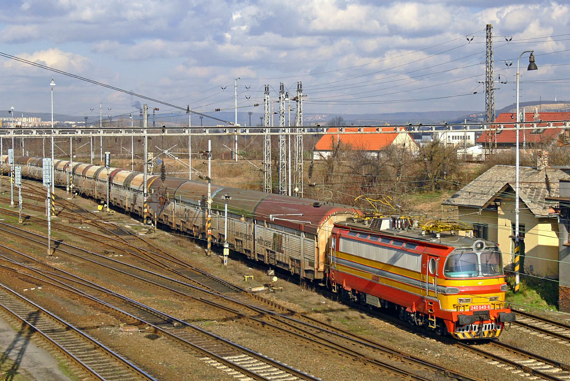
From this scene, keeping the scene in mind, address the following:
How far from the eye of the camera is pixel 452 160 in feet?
151

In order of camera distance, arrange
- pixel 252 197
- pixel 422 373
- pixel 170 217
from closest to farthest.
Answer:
pixel 422 373 → pixel 252 197 → pixel 170 217

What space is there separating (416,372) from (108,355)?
7769 millimetres

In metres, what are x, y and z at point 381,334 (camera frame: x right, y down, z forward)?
(2.84, 4.23, 16.58)

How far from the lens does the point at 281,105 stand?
37.1m

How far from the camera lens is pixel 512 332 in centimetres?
1711

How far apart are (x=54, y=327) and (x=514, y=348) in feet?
43.3

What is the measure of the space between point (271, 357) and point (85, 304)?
8301mm

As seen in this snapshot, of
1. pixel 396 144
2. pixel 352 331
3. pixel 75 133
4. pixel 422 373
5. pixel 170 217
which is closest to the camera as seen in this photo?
pixel 422 373

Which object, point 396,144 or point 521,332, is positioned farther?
point 396,144

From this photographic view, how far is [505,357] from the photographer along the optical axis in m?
14.7

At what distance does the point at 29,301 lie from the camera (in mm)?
19516

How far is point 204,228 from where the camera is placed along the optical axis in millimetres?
29484

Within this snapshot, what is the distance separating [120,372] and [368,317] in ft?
27.2

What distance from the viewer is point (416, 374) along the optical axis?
1307cm

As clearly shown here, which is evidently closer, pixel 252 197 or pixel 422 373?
pixel 422 373

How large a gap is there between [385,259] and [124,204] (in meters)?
27.3

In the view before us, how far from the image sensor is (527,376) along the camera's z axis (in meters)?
13.3

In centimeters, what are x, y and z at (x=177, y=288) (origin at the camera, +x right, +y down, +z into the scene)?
(-418, 382, 2198)

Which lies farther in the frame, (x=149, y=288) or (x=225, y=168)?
(x=225, y=168)

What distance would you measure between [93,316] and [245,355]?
6.20 meters

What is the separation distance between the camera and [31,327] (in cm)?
1675

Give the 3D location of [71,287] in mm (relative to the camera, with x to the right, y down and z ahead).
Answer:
(-8163, 3704, 21531)
